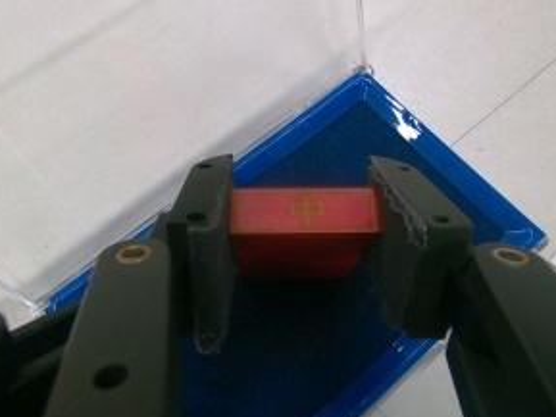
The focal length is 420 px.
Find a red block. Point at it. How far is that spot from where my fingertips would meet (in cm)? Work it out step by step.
Where the fingertips would meet: pixel (289, 212), depth ≈ 10.8 cm
Red block: pixel (304, 229), depth ≈ 8.2 cm
Forward = object depth - fingertip depth = 8.2 - 10.8 = -2.6 cm
Right of the fingertips ≈ 0.2 cm
Down from the fingertips ≈ 0.4 cm
Straight-line distance = √(forward² + right² + down²) = √((-2.6)² + 0.2² + 0.4²) = 2.6 cm
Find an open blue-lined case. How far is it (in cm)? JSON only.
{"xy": [478, 206], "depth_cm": 13.4}
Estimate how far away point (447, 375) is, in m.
0.131
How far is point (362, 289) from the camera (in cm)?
12.6
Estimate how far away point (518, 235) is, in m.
0.130
